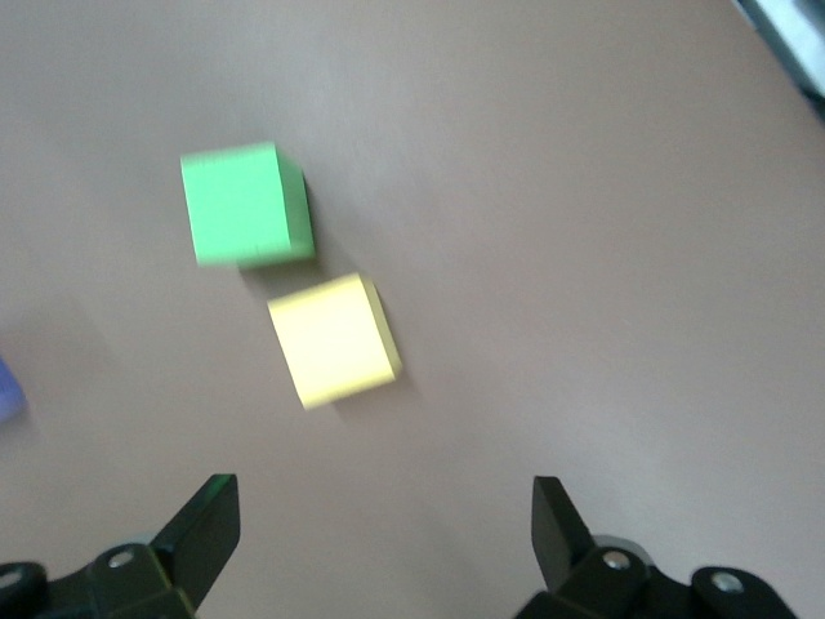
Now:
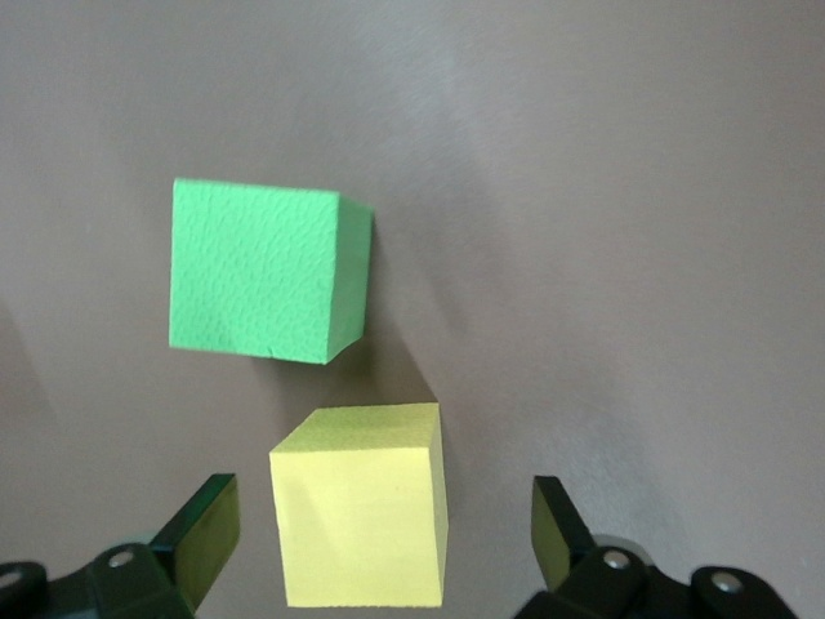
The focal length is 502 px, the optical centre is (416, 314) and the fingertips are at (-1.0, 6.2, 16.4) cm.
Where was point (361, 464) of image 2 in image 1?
[324, 296]
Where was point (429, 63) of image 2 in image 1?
[315, 75]
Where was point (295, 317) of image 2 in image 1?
[267, 225]
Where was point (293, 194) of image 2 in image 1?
[250, 156]
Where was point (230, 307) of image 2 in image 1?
[229, 227]
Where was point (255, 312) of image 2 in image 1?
[244, 226]
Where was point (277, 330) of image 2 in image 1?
[259, 235]
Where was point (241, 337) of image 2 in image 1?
[239, 242]
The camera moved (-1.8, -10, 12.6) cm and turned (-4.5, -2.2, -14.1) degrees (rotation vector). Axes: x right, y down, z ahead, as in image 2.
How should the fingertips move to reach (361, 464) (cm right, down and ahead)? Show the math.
In image 1: (324, 296)
Lens distortion: small
Without the rotation = (324, 296) rotated by (4.5, 2.2, 14.1) degrees = (355, 237)
Parallax in y = 237 - 464 = -227 px
Pixels from centre = 237 - 314 = -77 px
Depth = (focal length * move down - pixels from centre * move ahead) / parallax = (502 * (-10) - (-77) * 12.6) / (-227) = (-5020 - (-970.2)) / (-227) = -4049.8 / (-227) = 17.8 cm
Right of the camera = (x - centre x) * depth / focal length = (361 - 416) * 17.8 / 502 = -2.0 cm
Down from the camera = (y - centre y) * depth / focal length = (464 - 314) * 17.8 / 502 = 5.3 cm
Offset = (right, down, depth) - fingertips = (-2.0, 5.3, 17.8) - (-1.0, 6.2, 16.4) = (-1.0, -0.9, 1.4) cm
Between the fingers? maybe
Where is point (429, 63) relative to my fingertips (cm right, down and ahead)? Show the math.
In image 1: (315, 75)
Lens distortion: small
Without the rotation = (315, 75) rotated by (4.5, 2.2, 14.1) degrees = (399, 10)
Parallax in y = 10 - 63 = -53 px
Pixels from centre = 10 - 314 = -304 px
Depth = (focal length * move down - pixels from centre * move ahead) / parallax = (502 * (-10) - (-304) * 12.6) / (-53) = (-5020 - (-3830.4)) / (-53) = -1189.6 / (-53) = 22.4 cm
Right of the camera: about 0.6 cm
Down from the camera: about -11.3 cm
Offset = (right, down, depth) - fingertips = (0.6, -11.3, 22.4) - (-1.0, 6.2, 16.4) = (1.6, -17.5, 6.0) cm
Between the fingers? no
